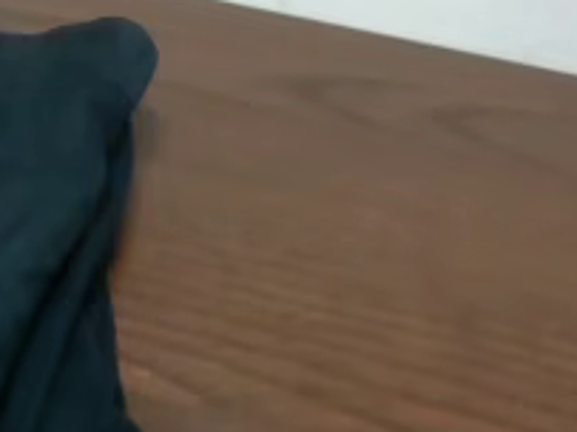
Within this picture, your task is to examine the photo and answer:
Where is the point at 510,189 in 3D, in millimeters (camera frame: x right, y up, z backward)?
(117, 14, -478)

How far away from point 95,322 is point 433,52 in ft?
1.17

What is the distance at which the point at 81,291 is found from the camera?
1.043 feet

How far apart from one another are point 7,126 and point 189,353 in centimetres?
12.0

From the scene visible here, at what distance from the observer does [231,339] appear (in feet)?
1.18

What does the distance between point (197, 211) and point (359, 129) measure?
12.3 centimetres

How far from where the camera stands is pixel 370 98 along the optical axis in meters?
0.54

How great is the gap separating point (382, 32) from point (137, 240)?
0.28m

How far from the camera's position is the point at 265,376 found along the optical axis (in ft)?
1.13

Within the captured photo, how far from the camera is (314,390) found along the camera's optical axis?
342 mm

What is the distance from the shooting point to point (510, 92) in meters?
0.57

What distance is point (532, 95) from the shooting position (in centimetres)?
57.6

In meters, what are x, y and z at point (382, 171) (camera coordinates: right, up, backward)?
(0.049, 0.023, -0.475)

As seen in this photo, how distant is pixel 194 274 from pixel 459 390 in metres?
0.12

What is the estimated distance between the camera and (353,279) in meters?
0.40

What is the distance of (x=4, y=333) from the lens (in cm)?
27.7

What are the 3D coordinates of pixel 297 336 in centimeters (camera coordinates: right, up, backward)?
(0.4, -4.7, -36.5)
